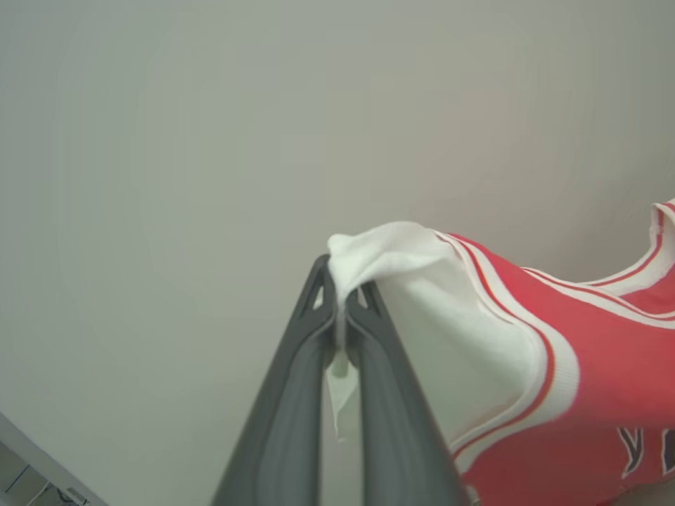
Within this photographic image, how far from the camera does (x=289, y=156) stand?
0.321m

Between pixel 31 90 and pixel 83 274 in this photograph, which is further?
pixel 83 274

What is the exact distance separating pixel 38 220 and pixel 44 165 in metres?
0.053

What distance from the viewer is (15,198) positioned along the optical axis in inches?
11.46

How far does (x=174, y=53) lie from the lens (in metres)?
0.277

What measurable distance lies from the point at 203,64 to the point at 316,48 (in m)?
0.099

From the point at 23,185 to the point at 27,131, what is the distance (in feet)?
0.161

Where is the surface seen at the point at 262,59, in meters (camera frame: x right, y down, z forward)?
(-0.066, -0.170, 0.290)

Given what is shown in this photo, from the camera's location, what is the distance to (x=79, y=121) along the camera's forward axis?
28.0 centimetres

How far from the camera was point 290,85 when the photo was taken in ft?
0.984

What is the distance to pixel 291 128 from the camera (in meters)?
0.311

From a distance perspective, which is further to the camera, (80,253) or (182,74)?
(80,253)

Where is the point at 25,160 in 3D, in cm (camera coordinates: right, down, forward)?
(-27.7, -8.2, 28.3)

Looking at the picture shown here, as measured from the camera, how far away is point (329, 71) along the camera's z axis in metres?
0.303

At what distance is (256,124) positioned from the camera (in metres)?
0.305

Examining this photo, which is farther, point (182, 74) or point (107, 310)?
point (107, 310)

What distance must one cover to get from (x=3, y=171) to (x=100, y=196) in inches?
3.36

